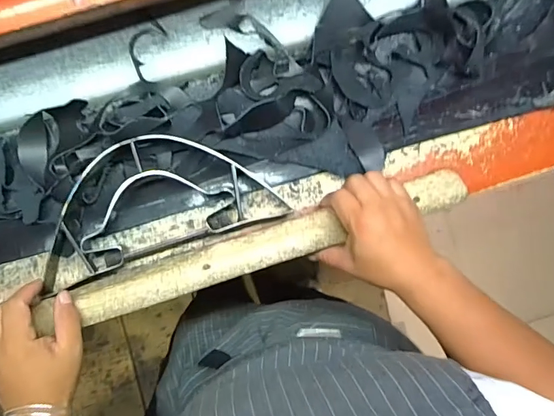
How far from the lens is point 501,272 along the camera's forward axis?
5.785ft

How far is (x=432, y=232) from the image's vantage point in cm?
161.3

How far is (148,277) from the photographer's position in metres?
0.429

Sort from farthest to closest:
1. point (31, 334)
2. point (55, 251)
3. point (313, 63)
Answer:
point (313, 63) → point (55, 251) → point (31, 334)

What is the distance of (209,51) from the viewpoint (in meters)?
0.459

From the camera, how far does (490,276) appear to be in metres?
1.795

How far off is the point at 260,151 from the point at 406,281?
0.697ft

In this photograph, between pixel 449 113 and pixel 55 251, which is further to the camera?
pixel 449 113

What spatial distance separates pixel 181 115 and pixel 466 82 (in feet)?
1.093

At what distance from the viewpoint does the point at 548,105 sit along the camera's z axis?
0.511 meters

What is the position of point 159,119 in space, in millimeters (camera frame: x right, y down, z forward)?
(-129, -97, 458)

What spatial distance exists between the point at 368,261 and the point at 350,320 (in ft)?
0.497

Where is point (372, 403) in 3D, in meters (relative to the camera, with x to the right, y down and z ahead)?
(0.058, 0.119, 0.251)

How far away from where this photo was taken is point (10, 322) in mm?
365

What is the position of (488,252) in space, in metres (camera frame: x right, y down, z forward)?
(0.866, 0.185, 1.751)

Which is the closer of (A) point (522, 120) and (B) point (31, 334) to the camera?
(B) point (31, 334)

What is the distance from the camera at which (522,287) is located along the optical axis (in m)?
1.751

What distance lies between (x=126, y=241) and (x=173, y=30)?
0.768 feet

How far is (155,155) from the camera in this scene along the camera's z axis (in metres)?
0.471

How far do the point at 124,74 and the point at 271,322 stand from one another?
339 mm

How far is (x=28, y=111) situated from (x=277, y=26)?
281 millimetres

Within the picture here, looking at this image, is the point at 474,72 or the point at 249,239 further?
the point at 474,72

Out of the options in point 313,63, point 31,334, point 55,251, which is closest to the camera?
point 31,334
